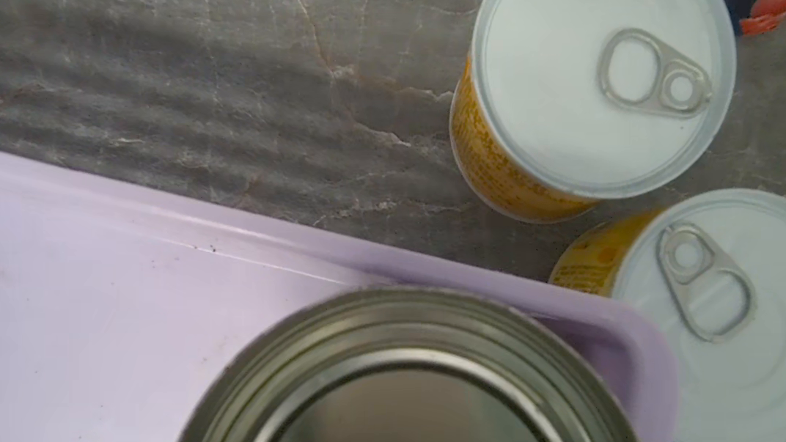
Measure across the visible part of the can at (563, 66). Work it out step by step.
Actual size ≈ 7.3 cm
Edges: (472, 41), (725, 112)
Size in the image = sqrt((725 - 472)^2 + (112 - 41)^2) = 263 px
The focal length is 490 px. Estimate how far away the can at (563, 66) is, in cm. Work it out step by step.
Depth = focal length * actual size / size in the image = 490 * 7.3 / 263 = 13.6 cm
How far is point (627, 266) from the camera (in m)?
0.14
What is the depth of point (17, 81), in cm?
19.6
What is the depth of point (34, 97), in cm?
19.6
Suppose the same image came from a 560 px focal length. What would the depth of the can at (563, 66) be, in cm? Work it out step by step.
Depth = focal length * actual size / size in the image = 560 * 7.3 / 263 = 15.5 cm
